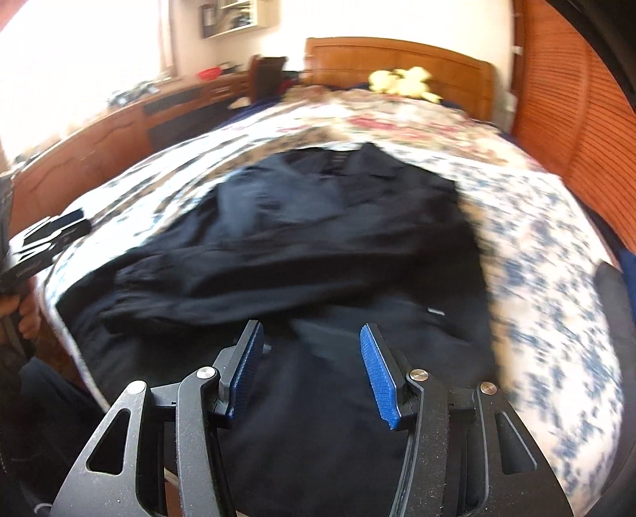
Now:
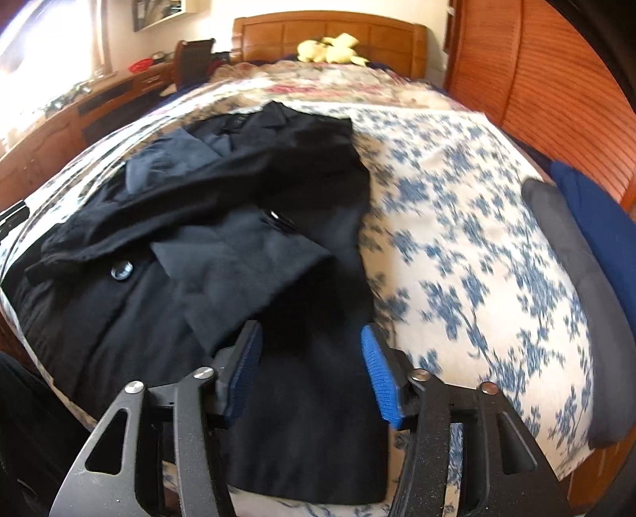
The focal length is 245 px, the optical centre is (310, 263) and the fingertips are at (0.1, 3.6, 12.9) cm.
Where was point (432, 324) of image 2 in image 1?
[531, 410]
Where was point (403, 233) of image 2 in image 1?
[511, 322]
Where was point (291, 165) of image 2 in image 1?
[428, 243]
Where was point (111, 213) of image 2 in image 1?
[227, 268]
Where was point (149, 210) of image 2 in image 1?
[280, 273]
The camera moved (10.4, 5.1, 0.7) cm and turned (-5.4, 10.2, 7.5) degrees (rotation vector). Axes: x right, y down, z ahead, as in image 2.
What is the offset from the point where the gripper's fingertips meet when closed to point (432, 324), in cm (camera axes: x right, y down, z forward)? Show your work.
Same point in image 1: (531, 410)
Lens distortion: too large to triangulate
Depth ≈ 16.3 cm
Right of the camera ≈ 9.1 cm
Down from the camera ≈ 4.6 cm
Offset = (right, down, depth) − fingertips = (9.1, 4.6, 16.3) − (0.1, 3.6, 12.9) = (9.0, 1.0, 3.4) cm
Between the fingers? no
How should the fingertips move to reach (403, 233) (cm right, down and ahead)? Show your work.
Same point in image 1: (511, 322)
Lens distortion: too large to triangulate
Depth ≈ 24.8 cm
Right of the camera ≈ 9.9 cm
Down from the camera ≈ -3.2 cm
Offset = (right, down, depth) − fingertips = (9.9, -3.2, 24.8) − (0.1, 3.6, 12.9) = (9.8, -6.8, 11.9) cm
Between the fingers? no
